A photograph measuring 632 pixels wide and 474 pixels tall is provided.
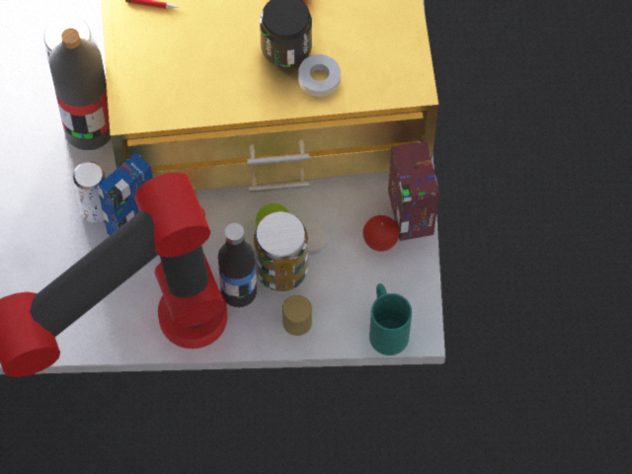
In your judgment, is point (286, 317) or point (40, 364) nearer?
point (40, 364)

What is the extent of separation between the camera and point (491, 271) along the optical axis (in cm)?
446.2

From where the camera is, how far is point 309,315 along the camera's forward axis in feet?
10.959

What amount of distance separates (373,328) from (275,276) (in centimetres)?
18.9

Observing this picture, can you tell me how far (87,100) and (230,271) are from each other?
384 mm

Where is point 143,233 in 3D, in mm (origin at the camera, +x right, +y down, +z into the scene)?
(-253, -5, 3000)

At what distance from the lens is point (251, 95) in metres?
3.335

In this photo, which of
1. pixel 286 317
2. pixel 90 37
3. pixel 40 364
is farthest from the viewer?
pixel 90 37

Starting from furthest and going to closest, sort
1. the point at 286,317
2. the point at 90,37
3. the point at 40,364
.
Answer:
the point at 90,37 > the point at 286,317 > the point at 40,364

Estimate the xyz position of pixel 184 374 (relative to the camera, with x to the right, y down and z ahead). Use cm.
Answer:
(-28.2, 29.4, 435.5)

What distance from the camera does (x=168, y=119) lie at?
10.876 feet

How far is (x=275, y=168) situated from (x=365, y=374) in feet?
3.331

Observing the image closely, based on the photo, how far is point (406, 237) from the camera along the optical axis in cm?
345.6

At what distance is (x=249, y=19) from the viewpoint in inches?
133.76

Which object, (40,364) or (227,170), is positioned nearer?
(40,364)

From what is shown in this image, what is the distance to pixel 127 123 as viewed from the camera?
331.2 centimetres

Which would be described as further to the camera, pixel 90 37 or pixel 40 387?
pixel 40 387

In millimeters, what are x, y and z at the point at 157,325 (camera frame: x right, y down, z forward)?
(-264, 147, 3396)

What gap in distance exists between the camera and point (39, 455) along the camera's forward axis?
4.276m

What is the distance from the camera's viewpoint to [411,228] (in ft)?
11.245

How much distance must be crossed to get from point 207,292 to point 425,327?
38.8cm

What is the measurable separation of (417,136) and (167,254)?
56.5 centimetres

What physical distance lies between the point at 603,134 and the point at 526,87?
0.684ft
